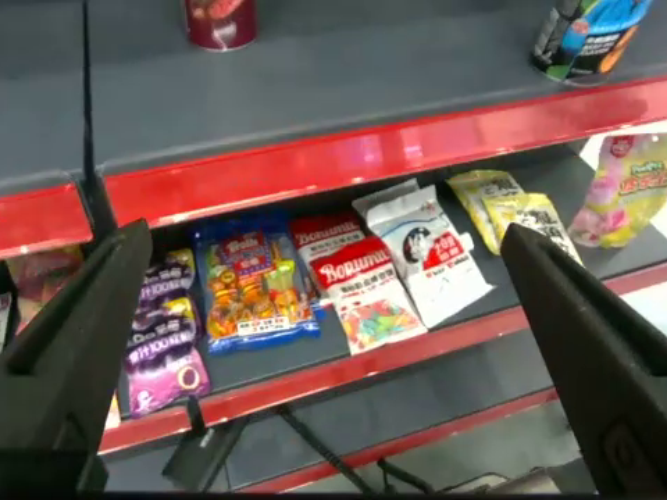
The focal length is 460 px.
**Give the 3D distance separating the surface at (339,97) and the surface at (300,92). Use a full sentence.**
The estimated distance from the surface at (300,92) to the surface at (339,97) is 32 millimeters.

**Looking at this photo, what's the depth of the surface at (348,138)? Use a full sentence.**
The surface at (348,138) appears at a camera distance of 335 millimeters.

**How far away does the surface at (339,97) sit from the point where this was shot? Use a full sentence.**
Measured from the camera, the surface at (339,97) is 360 millimeters away.

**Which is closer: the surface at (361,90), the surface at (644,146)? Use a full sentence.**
Comparing the surface at (361,90) with the surface at (644,146), the nearer to the camera is the surface at (361,90).

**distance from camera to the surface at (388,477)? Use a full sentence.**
From the look of it, the surface at (388,477) is 986 millimeters from the camera.

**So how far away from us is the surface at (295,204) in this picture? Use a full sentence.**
In this image, the depth of the surface at (295,204) is roughly 806 millimeters.

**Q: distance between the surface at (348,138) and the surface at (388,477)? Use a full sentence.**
Measured in 3D, the distance from the surface at (348,138) to the surface at (388,477) is 877 millimeters.

